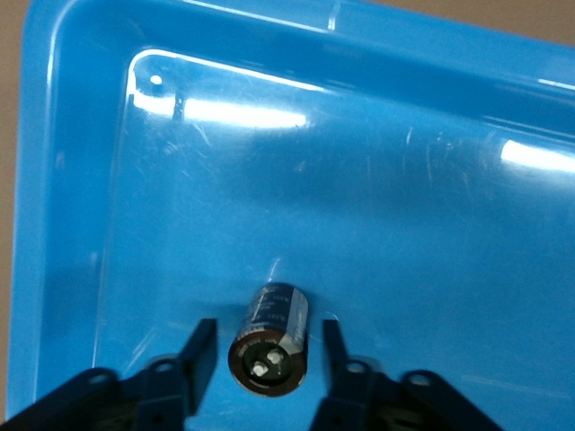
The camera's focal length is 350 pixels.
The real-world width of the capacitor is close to 3 centimetres.
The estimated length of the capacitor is 5 centimetres.
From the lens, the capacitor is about 13 centimetres away.
